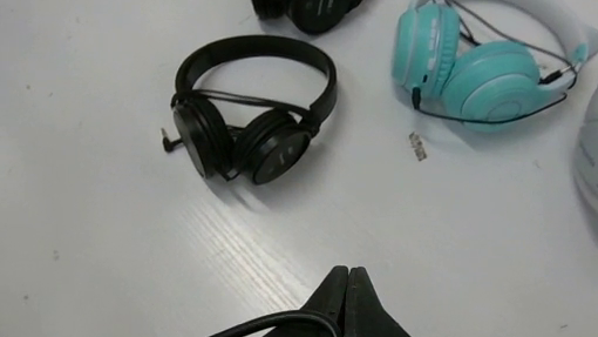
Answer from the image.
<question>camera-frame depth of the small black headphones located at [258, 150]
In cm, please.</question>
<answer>36.8 cm</answer>
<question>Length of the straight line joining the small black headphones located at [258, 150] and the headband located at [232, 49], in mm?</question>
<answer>157 mm</answer>
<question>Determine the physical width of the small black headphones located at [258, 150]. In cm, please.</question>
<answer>13.6 cm</answer>
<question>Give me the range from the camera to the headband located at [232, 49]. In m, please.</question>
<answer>0.462 m</answer>
